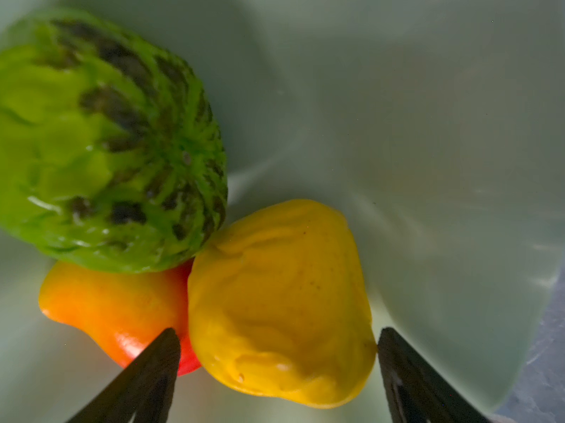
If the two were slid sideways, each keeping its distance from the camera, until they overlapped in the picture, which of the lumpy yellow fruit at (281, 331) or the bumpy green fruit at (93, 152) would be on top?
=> the bumpy green fruit
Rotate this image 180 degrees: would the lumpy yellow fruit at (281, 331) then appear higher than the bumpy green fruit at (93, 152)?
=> yes
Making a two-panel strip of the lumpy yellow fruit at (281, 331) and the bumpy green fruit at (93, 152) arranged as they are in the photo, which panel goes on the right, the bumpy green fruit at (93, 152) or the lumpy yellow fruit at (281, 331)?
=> the lumpy yellow fruit
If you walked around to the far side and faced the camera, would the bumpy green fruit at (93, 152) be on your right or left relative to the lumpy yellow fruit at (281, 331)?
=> right
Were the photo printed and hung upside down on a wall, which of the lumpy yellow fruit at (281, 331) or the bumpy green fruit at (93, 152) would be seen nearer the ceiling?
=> the lumpy yellow fruit
